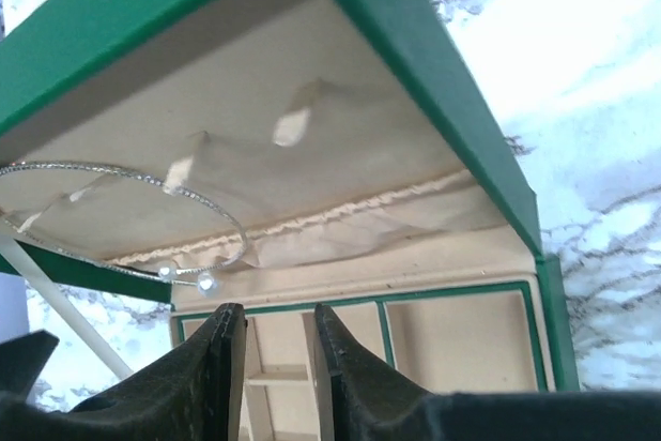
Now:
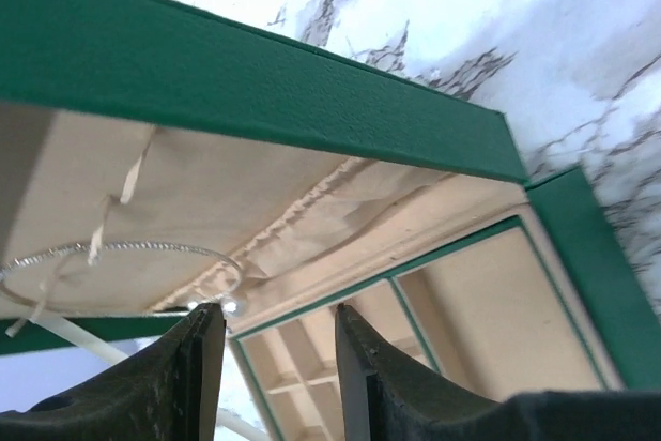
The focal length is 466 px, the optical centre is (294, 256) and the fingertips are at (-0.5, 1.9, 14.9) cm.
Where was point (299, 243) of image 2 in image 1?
[316, 244]
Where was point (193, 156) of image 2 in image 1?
[312, 126]
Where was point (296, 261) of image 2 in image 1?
[298, 260]
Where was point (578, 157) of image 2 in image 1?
[558, 250]
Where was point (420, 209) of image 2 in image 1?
[435, 250]
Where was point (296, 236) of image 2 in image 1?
[322, 236]
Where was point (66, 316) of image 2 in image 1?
[18, 238]
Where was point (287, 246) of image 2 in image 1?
[301, 243]
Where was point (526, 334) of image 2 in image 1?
[481, 385]
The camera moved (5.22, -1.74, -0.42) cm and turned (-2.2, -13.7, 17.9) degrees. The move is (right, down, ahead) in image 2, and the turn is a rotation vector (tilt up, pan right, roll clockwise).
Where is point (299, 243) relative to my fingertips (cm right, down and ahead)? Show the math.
In image 1: (316, 244)
Lens distortion: small
Corrected for the turn = (316, 244) rotated by (2.2, 13.7, -17.9) degrees = (422, 201)
Parallax in x = 422 - 299 = 123 px
Pixels from centre = 422 - 294 = 128 px
Depth = (focal length * move right - pixels from centre * move ahead) / parallax = (466 * 5.22 - 128 * (-0.42)) / 123 = (2432.52 - (-53.76)) / 123 = 2486.28 / 123 = 20.2 cm
Right of the camera = (x - centre x) * depth / focal length = (299 - 294) * 20.2 / 466 = 0.2 cm
Down from the camera = (y - centre y) * depth / focal length = (243 - 256) * 20.2 / 466 = -0.6 cm
Offset = (right, down, depth) - fingertips = (0.2, -0.6, 20.2) - (-0.5, 1.9, 14.9) = (0.7, -2.5, 5.3) cm
Is that point where the fingertips would close? no
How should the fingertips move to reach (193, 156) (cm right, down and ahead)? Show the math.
In image 1: (312, 126)
Lens distortion: small
Corrected for the turn = (312, 126) rotated by (2.2, 13.7, -17.9) degrees = (380, 86)
Parallax in x = 380 - 193 = 187 px
Pixels from centre = 380 - 294 = 86 px
Depth = (focal length * move right - pixels from centre * move ahead) / parallax = (466 * 5.22 - 86 * (-0.42)) / 187 = (2432.52 - (-36.12)) / 187 = 2468.64 / 187 = 13.2 cm
Right of the camera = (x - centre x) * depth / focal length = (193 - 294) * 13.2 / 466 = -2.9 cm
Down from the camera = (y - centre y) * depth / focal length = (156 - 256) * 13.2 / 466 = -2.8 cm
Offset = (right, down, depth) - fingertips = (-2.9, -2.8, 13.2) - (-0.5, 1.9, 14.9) = (-2.4, -4.7, -1.7) cm
Is that point where the fingertips would close? no
